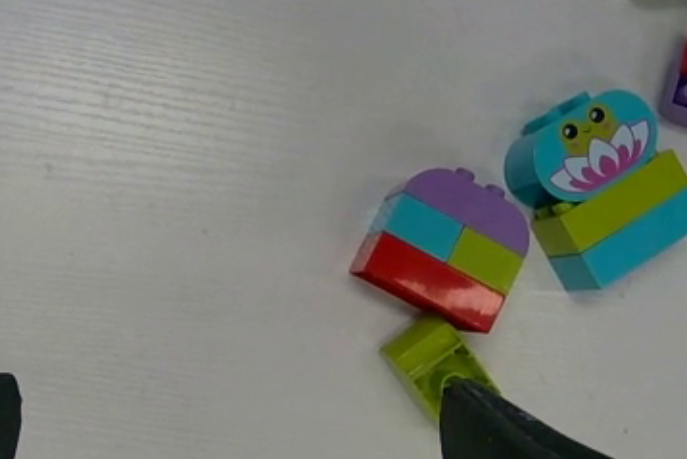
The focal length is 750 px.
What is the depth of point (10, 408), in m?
0.145
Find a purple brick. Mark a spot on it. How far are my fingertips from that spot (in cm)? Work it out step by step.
Where the fingertips would meet: at (223, 393), depth: about 14.9 cm
Purple brick: at (453, 191), depth: about 32.6 cm
Ahead = object depth - fingertip depth = 32.6 - 14.9 = 17.7 cm
Right of the fingertips: about 9.3 cm
Down from the fingertips: about -6.8 cm
Straight-line distance = sqrt(ahead^2 + right^2 + down^2) = sqrt(17.7^2 + 9.3^2 + (-6.8)^2) = 21.1 cm
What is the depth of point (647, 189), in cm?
33.5
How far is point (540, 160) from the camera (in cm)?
33.1
